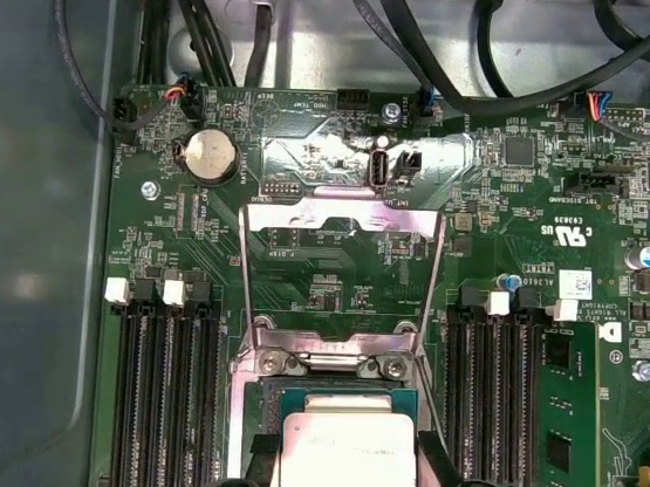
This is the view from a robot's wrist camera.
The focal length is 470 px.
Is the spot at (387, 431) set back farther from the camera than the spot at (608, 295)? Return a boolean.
False

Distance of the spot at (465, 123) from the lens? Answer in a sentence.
The camera is 190 mm from the spot at (465, 123).

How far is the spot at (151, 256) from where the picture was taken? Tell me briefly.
181 mm.

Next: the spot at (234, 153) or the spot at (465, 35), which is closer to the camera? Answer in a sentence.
Pretty sure it's the spot at (234, 153).

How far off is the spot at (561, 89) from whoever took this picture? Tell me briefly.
Estimated at 182 mm.

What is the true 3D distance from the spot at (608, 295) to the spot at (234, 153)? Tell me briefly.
156 mm

